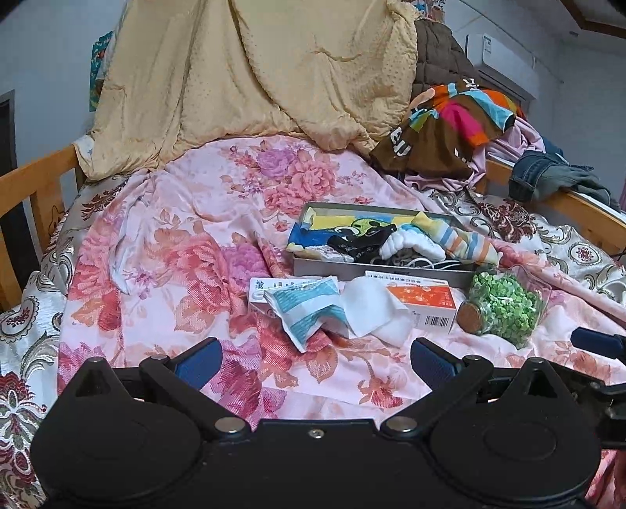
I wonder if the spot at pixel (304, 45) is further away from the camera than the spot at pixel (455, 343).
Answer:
yep
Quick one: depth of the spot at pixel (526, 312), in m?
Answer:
0.340
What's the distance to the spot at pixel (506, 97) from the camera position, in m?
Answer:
0.736
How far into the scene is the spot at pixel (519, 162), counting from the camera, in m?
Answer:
0.587
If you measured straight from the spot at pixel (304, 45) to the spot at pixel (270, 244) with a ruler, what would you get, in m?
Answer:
0.984
